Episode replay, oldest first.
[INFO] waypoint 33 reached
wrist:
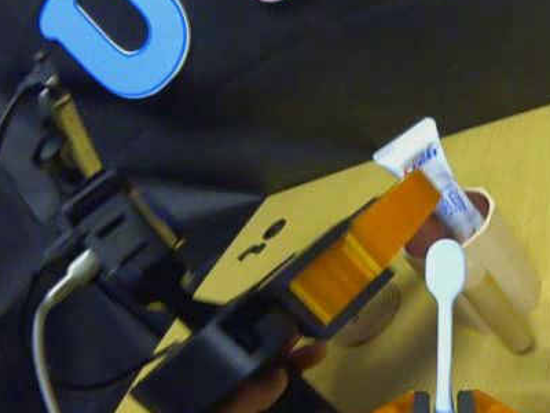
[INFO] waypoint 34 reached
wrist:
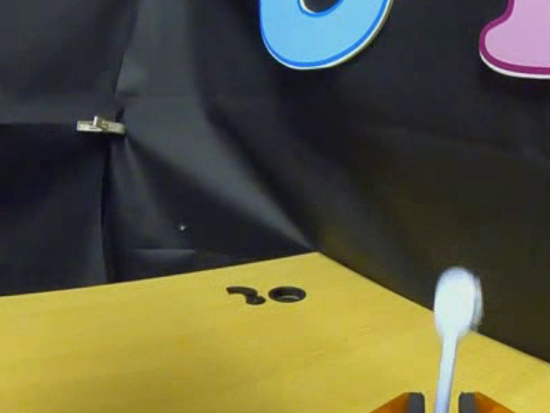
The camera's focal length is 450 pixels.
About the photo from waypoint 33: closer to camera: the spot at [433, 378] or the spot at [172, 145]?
The spot at [433, 378].
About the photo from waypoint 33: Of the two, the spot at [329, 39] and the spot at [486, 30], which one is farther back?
The spot at [329, 39].
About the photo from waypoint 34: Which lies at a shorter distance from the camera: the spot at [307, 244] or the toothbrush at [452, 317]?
The toothbrush at [452, 317].
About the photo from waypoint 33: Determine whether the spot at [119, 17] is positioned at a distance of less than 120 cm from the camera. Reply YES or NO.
YES.
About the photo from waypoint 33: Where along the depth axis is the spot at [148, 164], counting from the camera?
Roughly 92.1 cm.
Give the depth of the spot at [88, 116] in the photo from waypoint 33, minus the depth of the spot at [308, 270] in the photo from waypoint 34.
18.5 cm.
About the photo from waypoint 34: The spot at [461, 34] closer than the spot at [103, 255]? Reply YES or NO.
YES.
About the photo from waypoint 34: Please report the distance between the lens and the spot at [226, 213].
Roughly 89.3 cm.
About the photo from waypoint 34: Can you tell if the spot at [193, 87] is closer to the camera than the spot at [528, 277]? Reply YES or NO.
NO.
